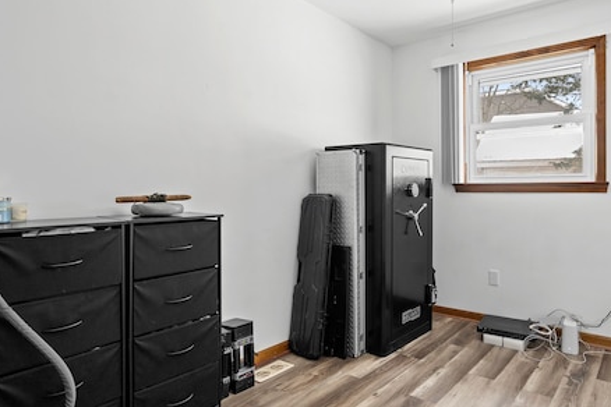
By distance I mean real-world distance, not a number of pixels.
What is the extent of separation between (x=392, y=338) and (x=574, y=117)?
208 centimetres

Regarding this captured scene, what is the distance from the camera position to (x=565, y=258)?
3125 millimetres

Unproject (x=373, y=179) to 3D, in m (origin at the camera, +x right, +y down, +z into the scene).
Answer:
(0.46, -0.17, 2.91)

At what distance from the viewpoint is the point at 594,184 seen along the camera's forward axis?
2961 millimetres

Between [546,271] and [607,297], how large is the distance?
0.42 m

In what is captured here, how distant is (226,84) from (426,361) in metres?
2.15

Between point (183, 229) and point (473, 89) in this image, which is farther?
point (473, 89)

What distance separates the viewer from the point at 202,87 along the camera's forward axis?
2.49 m

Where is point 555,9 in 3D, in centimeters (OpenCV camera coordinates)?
(185, -144, 310)

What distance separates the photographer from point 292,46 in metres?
3.05

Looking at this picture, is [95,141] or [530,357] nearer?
[95,141]

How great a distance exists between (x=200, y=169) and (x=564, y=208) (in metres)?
2.58

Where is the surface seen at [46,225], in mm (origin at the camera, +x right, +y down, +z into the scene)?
(-900, 74, 1576)

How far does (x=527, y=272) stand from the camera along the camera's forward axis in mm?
3302

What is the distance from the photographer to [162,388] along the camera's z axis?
1.90 meters

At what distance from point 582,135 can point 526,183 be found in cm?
51

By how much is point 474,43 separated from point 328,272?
227 cm

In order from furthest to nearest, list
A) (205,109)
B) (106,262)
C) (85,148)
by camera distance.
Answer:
1. (205,109)
2. (85,148)
3. (106,262)

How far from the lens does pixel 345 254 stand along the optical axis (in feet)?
9.58

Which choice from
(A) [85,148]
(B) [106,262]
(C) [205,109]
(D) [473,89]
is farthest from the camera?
(D) [473,89]

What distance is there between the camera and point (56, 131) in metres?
1.92

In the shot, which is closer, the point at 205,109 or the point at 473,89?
the point at 205,109

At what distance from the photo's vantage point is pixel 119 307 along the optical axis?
176 centimetres
